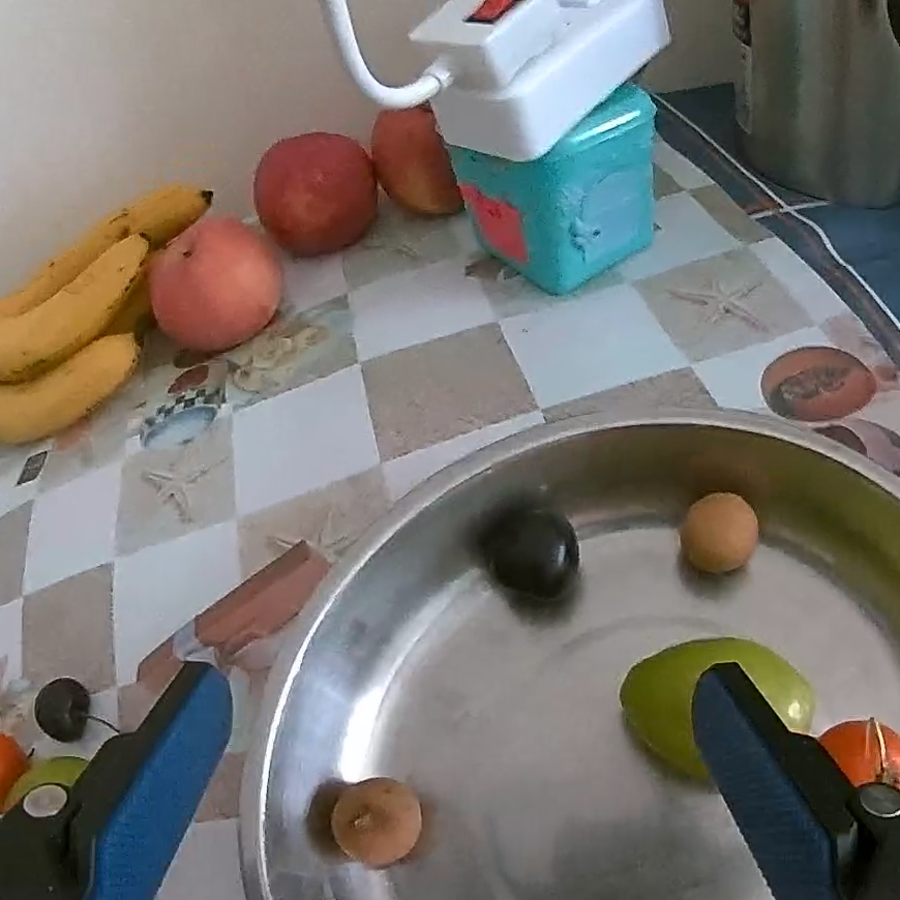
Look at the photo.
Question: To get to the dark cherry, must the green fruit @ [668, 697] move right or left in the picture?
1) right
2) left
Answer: 2

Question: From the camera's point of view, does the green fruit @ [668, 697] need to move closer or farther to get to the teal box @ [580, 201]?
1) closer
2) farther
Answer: 2

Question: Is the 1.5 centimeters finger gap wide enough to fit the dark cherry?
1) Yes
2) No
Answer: 2

